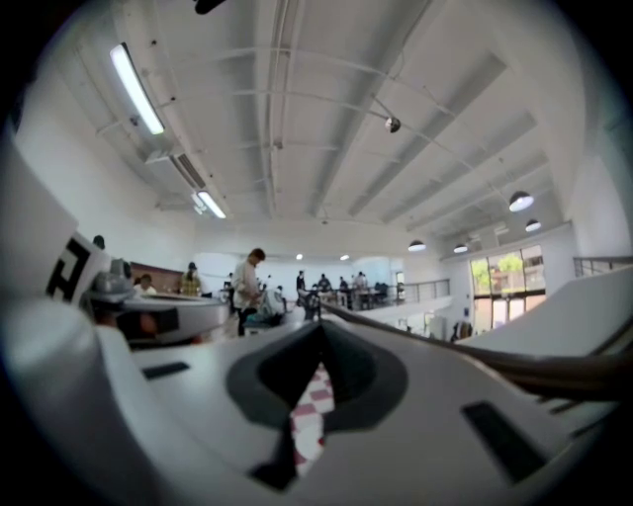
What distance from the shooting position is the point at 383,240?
20.202ft

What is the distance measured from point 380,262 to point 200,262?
7.68 meters

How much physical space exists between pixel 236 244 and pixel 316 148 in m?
4.12

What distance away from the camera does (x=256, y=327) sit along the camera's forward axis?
1591 millimetres

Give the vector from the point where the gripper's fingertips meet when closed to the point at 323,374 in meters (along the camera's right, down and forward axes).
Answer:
(0.029, 0.657, 0.594)

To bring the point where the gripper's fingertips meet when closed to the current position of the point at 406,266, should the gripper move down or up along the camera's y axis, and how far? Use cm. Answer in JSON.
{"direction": "down", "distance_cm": 71.1}

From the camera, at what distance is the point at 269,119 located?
68.77 inches

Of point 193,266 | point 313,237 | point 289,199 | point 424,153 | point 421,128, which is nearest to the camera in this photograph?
point 421,128

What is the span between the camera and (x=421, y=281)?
6.17 m

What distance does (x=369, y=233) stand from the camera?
6.08 metres

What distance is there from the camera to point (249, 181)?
11.423 ft

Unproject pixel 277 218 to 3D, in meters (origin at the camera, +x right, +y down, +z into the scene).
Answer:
(-1.597, -1.154, 5.385)

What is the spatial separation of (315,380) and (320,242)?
16.739 feet

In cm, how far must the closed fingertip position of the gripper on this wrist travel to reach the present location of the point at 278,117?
286.7

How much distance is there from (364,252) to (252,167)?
4.91 m

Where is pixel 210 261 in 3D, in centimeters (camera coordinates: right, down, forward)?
(-420.1, 45.1, 492.2)

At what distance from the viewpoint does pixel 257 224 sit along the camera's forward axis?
520.2 centimetres

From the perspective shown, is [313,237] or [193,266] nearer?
[193,266]

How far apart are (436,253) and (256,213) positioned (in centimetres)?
852.4

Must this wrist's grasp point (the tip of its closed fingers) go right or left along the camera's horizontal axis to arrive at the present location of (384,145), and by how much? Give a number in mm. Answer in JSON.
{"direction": "right", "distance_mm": 1445}

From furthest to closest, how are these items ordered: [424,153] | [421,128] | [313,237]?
[313,237] → [424,153] → [421,128]

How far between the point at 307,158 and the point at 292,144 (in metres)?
0.54

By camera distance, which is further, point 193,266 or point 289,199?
point 289,199

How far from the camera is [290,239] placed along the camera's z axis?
5411 mm

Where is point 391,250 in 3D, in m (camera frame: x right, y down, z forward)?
(3.129, 0.040, 6.174)

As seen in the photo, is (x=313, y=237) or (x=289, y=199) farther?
(x=313, y=237)

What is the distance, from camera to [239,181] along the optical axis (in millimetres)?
3398
